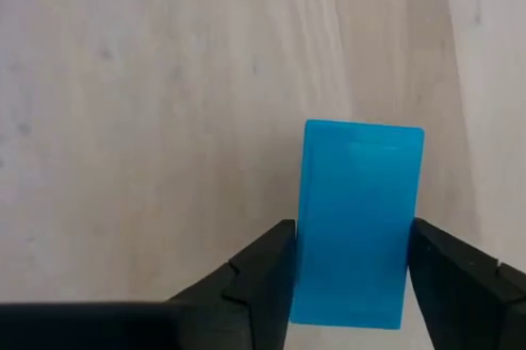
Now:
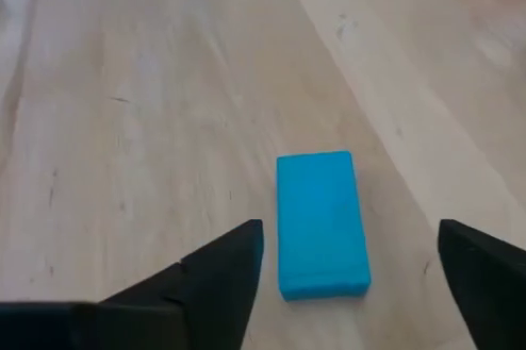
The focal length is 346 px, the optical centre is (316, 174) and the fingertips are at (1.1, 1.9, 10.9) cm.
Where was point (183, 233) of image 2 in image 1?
[193, 106]
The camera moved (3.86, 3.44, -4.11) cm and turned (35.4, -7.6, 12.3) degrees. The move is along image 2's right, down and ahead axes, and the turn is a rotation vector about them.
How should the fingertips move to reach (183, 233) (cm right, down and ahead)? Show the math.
In image 1: (193, 106)
Lens distortion: small
Corrected for the turn = (193, 106) rotated by (-35.4, 7.6, -12.3) degrees = (247, 353)
Parallax in y = 353 - 233 = 120 px
Pixels from centre = 353 - 174 = 179 px
Depth = (focal length * move down - pixels from centre * move ahead) / parallax = (346 * 3.44 - 179 * (-4.11)) / 120 = (1190.24 - (-735.69)) / 120 = 1925.93 / 120 = 16.0 cm
Right of the camera = (x - centre x) * depth / focal length = (183 - 316) * 16.0 / 346 = -6.2 cm
Down from the camera = (y - centre y) * depth / focal length = (233 - 174) * 16.0 / 346 = 2.7 cm
Offset = (right, down, depth) - fingertips = (-6.2, 2.7, 16.0) - (1.1, 1.9, 10.9) = (-7.3, 0.8, 5.1) cm
Between the fingers? no
